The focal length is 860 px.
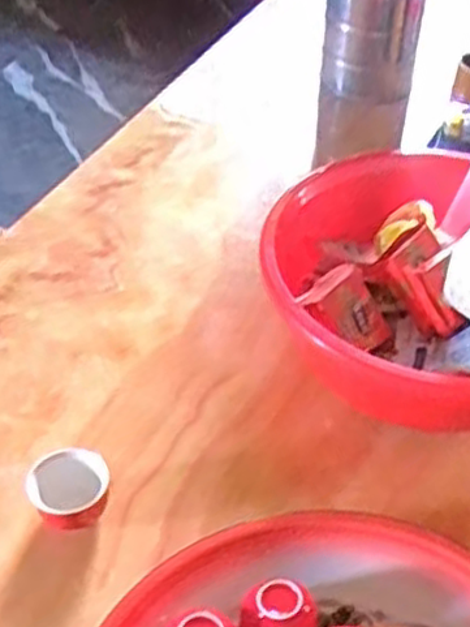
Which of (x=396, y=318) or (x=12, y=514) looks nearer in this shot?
(x=12, y=514)

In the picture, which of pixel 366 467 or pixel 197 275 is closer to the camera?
pixel 366 467

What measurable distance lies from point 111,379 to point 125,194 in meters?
0.280

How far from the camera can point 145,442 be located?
70.2 cm

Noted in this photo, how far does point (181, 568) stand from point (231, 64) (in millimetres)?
787

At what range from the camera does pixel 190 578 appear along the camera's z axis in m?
0.581

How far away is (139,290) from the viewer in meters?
0.842

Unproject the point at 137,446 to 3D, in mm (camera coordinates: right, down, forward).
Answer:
(-79, 108, 697)

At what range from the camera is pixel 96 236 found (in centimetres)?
90.6

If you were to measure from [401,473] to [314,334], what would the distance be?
134mm

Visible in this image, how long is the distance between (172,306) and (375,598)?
1.164ft

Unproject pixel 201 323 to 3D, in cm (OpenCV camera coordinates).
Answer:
(-3.1, 1.1, 81.5)

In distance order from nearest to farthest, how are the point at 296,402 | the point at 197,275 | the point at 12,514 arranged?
the point at 12,514 → the point at 296,402 → the point at 197,275

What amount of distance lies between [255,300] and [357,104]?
16.67 inches

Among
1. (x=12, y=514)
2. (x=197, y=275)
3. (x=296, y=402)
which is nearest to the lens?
(x=12, y=514)

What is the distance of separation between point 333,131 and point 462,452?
589 mm

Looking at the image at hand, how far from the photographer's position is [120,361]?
77.0cm

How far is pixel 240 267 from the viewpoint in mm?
876

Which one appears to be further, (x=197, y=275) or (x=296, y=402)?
(x=197, y=275)

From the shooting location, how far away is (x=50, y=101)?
222.2 centimetres

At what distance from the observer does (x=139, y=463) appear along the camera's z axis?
0.687 m

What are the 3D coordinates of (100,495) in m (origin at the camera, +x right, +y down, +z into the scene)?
(-0.098, 0.134, 0.628)

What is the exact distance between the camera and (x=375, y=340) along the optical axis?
70.3 centimetres
